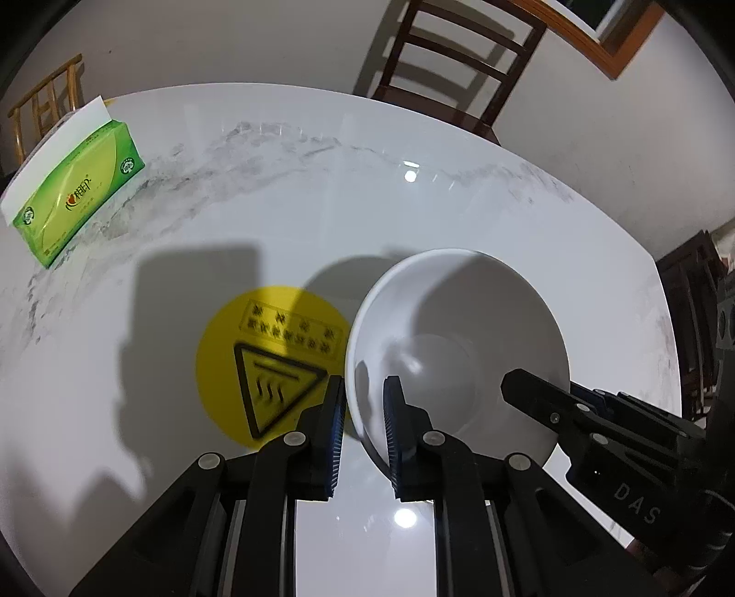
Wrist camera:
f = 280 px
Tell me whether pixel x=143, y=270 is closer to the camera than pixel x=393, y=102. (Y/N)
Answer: Y.
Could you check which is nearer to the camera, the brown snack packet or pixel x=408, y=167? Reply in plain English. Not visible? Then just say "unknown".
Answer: unknown
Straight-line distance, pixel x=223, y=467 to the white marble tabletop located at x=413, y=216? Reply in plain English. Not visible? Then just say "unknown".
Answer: The straight-line distance between pixel x=223, y=467 and the white marble tabletop located at x=413, y=216 is 20.8 centimetres.
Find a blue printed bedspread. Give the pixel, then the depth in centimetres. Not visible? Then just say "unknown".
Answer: unknown
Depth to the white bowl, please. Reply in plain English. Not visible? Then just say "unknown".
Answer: The camera's distance to the white bowl comes out to 16.3 centimetres.
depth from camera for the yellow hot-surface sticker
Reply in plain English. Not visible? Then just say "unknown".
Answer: The camera's distance to the yellow hot-surface sticker comes out to 15.1 centimetres.
